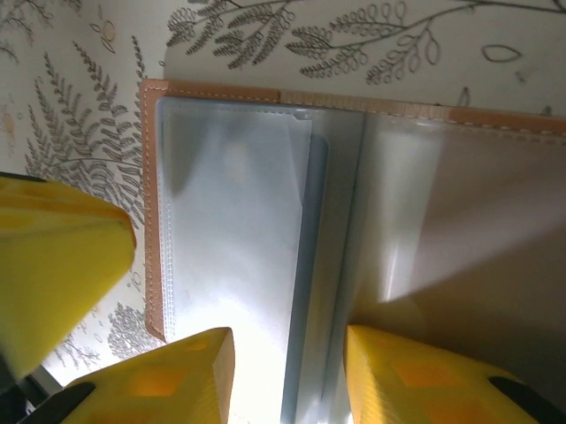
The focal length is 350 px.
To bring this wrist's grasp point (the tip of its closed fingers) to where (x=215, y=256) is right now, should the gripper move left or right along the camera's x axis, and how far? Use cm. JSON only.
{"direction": "left", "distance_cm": 2.5}

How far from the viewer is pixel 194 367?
0.069m

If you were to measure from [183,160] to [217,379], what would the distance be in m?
0.072

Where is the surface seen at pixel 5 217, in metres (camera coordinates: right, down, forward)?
(-0.068, 0.001, 0.083)

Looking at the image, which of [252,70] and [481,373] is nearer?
[481,373]

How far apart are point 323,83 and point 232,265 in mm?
62

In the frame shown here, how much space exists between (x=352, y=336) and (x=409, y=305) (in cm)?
1.6

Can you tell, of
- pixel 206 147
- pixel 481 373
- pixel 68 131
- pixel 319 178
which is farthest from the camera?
pixel 68 131

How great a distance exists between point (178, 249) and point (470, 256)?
0.317 ft

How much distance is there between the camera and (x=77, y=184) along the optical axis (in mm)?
174

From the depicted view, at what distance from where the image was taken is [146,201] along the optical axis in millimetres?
142

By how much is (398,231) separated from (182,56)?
0.088m

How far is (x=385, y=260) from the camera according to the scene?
3.38 inches

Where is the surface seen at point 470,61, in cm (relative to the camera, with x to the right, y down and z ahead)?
(3.7, -3.0, 6.8)

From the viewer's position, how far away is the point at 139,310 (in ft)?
0.549

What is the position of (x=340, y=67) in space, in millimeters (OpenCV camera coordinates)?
(13, -35, 84)

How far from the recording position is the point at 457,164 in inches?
2.90

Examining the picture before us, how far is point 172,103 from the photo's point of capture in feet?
0.379

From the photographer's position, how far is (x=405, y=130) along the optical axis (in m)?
0.078

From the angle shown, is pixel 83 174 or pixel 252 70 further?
pixel 83 174

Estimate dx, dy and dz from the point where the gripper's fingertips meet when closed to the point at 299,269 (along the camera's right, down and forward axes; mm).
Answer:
(3, -19, 4)

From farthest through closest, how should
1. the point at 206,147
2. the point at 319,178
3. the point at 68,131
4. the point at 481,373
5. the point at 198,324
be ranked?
the point at 68,131, the point at 198,324, the point at 206,147, the point at 319,178, the point at 481,373

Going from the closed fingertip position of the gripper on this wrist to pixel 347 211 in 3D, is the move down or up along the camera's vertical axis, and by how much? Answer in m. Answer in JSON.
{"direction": "up", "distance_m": 0.036}

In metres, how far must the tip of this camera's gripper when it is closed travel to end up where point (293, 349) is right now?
0.014

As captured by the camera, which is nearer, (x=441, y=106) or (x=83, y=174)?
(x=441, y=106)

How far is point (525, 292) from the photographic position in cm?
7.1
